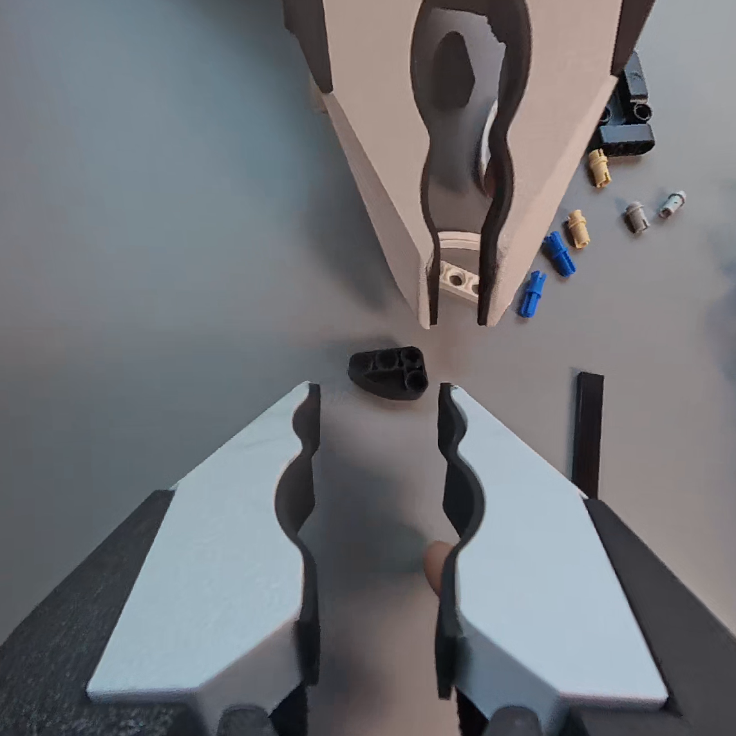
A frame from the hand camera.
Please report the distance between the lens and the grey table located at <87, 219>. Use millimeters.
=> The grey table located at <87, 219> sits about 175 millimeters away.
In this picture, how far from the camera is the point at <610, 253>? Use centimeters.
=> Estimated at 18.9 centimeters.
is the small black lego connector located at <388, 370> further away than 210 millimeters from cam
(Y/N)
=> N
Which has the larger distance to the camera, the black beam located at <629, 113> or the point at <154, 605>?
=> The black beam located at <629, 113> is deeper.
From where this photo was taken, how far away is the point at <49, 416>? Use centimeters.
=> The camera is 15.5 centimeters from the point at <49, 416>.
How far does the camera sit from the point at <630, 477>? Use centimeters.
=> I'd say 16.4 centimeters.
